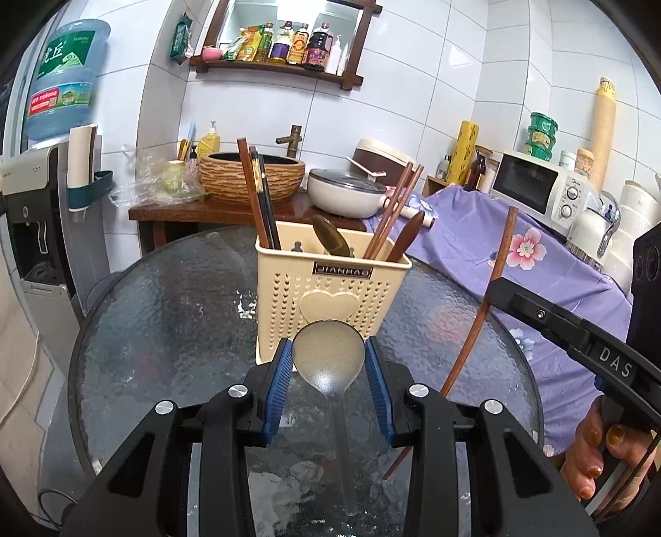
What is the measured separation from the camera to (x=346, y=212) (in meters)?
0.820

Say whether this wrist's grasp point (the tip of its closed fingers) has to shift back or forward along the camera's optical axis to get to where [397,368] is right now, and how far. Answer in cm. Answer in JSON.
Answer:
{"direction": "back", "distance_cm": 3.7}

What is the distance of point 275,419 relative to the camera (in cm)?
7.6

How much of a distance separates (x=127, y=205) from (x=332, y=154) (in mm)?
907

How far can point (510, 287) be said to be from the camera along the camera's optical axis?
12.6 centimetres

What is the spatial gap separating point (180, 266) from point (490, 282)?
0.478 metres

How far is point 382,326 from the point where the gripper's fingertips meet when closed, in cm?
28.2

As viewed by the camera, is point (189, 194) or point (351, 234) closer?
point (351, 234)

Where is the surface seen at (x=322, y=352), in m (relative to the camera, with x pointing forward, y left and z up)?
(0.129, 0.004, -0.039)

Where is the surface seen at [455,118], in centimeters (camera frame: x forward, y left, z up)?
(109.0, -70.4, 89.9)

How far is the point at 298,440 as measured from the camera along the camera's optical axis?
0.700 feet

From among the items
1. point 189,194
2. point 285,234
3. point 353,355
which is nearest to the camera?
point 353,355

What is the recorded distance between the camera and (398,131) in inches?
43.11

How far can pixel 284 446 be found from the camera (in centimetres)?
20.3

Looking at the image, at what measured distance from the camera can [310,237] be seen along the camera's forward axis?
0.271m

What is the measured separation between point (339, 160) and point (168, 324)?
1.077m

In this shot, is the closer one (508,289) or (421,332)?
(508,289)

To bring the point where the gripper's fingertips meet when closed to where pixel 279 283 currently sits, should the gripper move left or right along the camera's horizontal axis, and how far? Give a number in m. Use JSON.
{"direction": "left", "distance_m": 0.044}

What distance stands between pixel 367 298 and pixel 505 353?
358 millimetres

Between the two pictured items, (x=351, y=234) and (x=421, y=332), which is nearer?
(x=351, y=234)

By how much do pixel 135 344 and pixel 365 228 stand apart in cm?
74.0

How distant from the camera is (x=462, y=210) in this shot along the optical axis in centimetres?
95.7

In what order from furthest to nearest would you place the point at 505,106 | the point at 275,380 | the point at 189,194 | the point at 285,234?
1. the point at 505,106
2. the point at 189,194
3. the point at 285,234
4. the point at 275,380

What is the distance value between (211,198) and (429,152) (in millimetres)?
1110

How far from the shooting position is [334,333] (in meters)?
0.136

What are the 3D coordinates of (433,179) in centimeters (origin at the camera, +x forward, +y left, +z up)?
(121.7, -55.6, 53.5)

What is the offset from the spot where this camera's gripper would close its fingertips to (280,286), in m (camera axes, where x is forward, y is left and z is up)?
(0.089, 0.043, 0.027)
